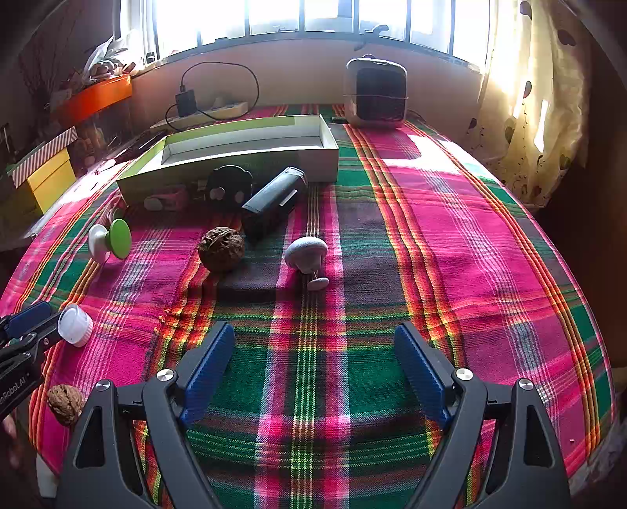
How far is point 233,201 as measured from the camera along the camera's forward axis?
18.7 centimetres

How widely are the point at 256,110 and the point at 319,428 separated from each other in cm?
63.0

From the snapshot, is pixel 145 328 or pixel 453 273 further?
pixel 453 273

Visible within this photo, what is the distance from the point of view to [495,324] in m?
0.116

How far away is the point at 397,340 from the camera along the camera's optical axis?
108 mm

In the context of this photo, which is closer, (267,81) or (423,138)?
(423,138)

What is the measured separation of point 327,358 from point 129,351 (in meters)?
0.117

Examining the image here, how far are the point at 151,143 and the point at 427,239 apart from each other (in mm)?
526

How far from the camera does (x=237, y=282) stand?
14.1cm

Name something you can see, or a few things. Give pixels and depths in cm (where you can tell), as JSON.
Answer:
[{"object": "white cap", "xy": [75, 325]}, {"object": "walnut", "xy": [221, 248], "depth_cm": 13.7}, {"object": "green-and-white spool", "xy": [109, 239], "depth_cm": 13.6}, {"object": "small heater", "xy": [376, 93], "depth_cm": 32.1}, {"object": "curtain", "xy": [540, 117]}, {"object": "white mushroom-shaped knob", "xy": [307, 252], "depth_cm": 13.4}]

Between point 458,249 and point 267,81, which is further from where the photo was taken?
point 267,81

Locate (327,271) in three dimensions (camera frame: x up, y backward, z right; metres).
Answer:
(-0.005, -0.148, 0.010)

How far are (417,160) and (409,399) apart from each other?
0.288 meters

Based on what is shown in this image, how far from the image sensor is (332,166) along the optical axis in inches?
8.50

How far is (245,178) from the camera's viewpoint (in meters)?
0.183

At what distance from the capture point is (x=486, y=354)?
10.4 centimetres

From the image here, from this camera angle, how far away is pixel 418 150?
1.016 ft

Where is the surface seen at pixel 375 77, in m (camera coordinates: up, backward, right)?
(0.306, -0.301, 0.105)
